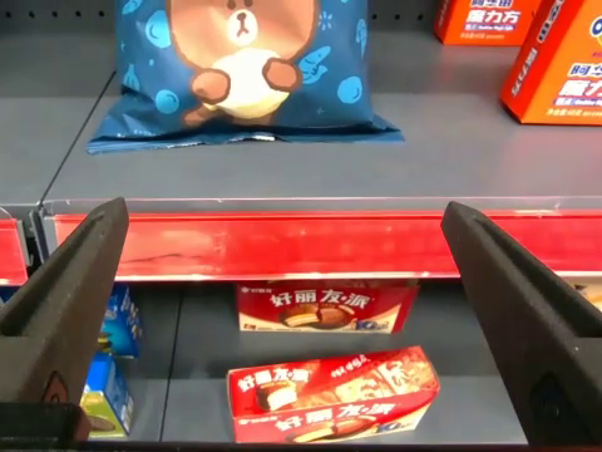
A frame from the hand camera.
(1) Any idea how far the red box at (x=336, y=384) is from point (x=58, y=163)? (Unit: cm)
Solution: 38.4 cm.
(2) which one closer to camera, point (x=285, y=241) or the red box at (x=336, y=384)?
Solution: Point (x=285, y=241).
(3) Estimate, in the real 3D scene, the distance from point (x=285, y=241) to point (x=330, y=80). (Unit: cm)
Solution: 11.1 cm.
